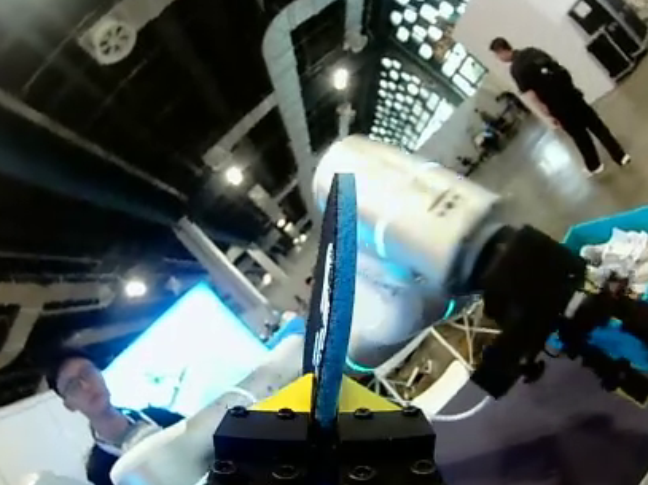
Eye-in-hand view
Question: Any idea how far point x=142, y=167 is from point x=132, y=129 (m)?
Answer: Approximately 0.829 metres.

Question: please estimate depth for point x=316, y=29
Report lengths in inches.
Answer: Approximately 215.6 inches.

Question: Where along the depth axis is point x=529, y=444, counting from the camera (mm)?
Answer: Approximately 486 millimetres.

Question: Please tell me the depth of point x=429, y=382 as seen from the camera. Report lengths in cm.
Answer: Approximately 242.5 centimetres.

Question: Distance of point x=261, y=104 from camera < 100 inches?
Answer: No.

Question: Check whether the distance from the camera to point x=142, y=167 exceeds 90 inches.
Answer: Yes.

